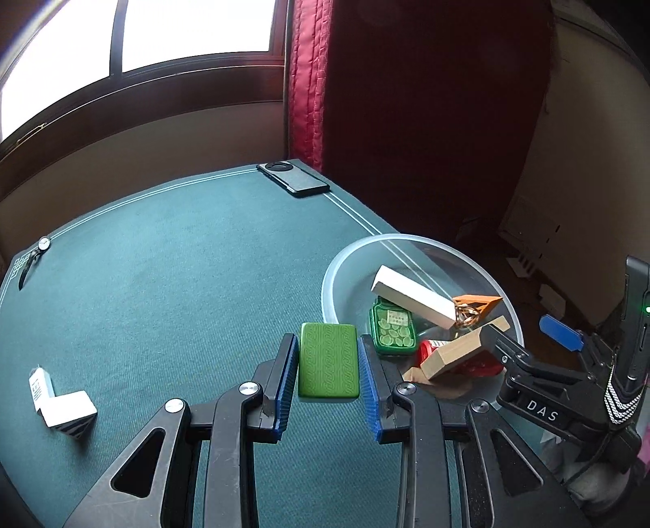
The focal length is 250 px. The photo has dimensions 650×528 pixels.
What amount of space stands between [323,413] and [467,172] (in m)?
0.988

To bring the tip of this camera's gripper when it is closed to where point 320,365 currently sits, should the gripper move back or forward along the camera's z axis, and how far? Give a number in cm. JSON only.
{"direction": "back", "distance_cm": 2.6}

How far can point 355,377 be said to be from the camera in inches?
4.06

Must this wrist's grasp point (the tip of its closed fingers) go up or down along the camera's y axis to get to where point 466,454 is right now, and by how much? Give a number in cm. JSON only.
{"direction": "down", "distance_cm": 1.9}

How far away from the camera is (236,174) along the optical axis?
1.470 feet

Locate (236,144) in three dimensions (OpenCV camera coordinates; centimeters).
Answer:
(-23.8, -35.1, 57.4)

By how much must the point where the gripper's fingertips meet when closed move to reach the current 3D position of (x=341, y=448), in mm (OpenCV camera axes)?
(12, 92, 21)

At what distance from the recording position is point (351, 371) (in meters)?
0.105

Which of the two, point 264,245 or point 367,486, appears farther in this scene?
point 264,245

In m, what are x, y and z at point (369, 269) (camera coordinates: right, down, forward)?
(0.051, -0.006, 0.287)

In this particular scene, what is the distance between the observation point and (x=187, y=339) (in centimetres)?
19.5

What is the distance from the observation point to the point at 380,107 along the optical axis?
1.458ft

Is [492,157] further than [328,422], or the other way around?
[492,157]

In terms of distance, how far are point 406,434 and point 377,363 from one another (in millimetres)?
33

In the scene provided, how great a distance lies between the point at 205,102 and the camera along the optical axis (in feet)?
1.506

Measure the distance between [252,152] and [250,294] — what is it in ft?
1.744

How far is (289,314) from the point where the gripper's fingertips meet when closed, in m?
0.107

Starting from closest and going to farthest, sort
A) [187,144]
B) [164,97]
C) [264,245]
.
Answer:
1. [264,245]
2. [164,97]
3. [187,144]

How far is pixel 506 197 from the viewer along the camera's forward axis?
1.321 meters

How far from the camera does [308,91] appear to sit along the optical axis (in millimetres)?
423

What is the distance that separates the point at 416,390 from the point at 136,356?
0.226 meters

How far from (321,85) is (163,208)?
1.201ft

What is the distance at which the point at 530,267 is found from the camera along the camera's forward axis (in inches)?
57.50

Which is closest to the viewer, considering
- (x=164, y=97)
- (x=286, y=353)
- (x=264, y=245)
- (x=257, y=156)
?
(x=286, y=353)

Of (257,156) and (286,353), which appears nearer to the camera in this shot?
(286,353)

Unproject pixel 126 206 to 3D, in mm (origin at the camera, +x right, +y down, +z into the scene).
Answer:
(-364, -125, 338)
